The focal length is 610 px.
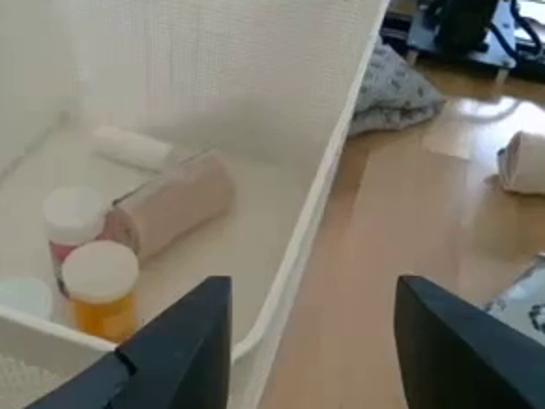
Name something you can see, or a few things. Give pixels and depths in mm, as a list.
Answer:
- gauze roll (175, 207): 455 mm

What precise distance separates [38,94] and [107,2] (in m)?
0.105

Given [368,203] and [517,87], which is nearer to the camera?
[368,203]

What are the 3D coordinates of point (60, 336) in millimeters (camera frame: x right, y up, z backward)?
(-56, -35, -156)

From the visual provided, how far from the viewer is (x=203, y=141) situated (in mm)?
559

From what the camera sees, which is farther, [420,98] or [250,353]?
[420,98]

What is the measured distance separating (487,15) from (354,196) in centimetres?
32.2

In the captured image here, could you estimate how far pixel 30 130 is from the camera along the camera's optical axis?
53.1cm

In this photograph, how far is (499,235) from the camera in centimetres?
52.9

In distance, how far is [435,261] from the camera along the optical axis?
494 mm

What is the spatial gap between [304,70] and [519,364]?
437mm

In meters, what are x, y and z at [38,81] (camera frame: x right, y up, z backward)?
(-0.207, 0.108, -0.523)

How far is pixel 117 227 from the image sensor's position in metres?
0.430

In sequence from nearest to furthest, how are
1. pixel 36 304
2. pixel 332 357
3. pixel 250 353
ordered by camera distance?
1. pixel 250 353
2. pixel 36 304
3. pixel 332 357

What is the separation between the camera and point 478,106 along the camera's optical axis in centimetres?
68.1

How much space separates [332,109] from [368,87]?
4.36 inches

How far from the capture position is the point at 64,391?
6.5 centimetres

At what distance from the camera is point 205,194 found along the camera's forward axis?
478 mm
